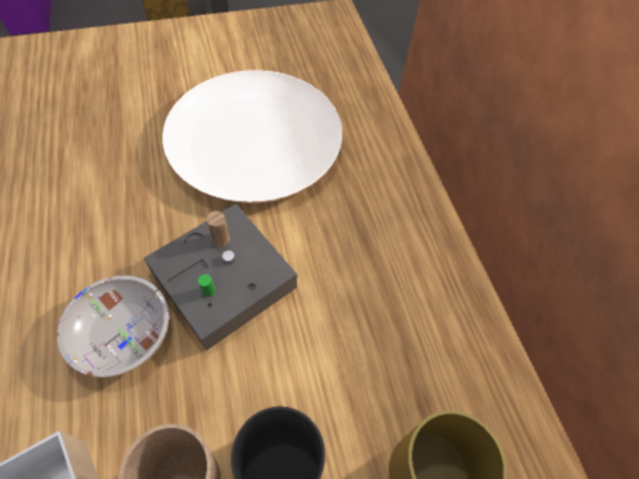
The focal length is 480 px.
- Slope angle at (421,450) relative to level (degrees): 0 degrees
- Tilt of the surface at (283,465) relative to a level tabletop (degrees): 0 degrees
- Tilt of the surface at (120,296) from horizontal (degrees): 36 degrees
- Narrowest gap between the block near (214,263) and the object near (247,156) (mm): 10mm
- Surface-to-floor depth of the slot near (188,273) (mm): 4mm
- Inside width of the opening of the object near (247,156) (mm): 267mm
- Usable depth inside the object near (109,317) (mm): 25mm
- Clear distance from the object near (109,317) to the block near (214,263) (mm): 6mm
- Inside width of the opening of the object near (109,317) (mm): 114mm
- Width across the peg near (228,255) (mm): 14mm
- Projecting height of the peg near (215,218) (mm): 47mm
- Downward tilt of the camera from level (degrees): 58 degrees
